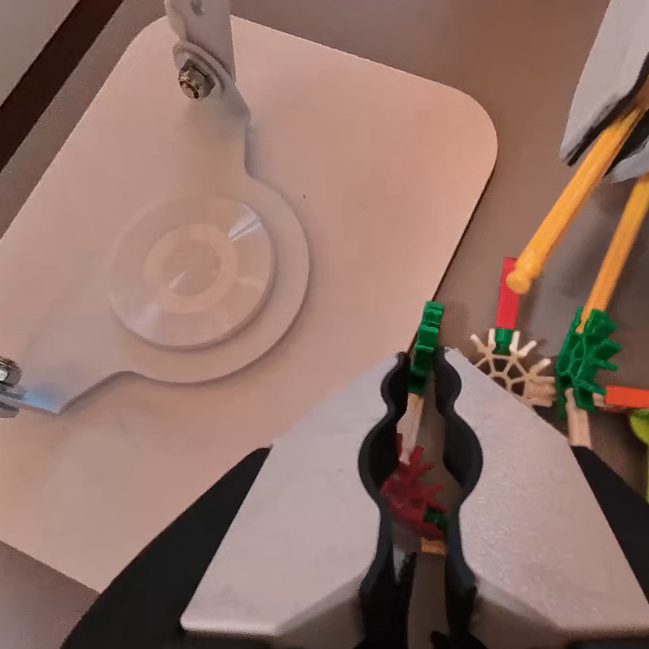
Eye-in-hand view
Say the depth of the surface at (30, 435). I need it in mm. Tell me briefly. Looks like 193 millimeters.
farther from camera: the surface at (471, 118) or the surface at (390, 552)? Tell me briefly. the surface at (471, 118)
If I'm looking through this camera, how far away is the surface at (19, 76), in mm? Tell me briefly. Maybe 266 millimeters.
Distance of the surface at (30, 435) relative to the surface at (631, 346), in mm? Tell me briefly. About 219 millimeters.
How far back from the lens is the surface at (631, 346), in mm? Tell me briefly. About 153 millimeters from the camera.
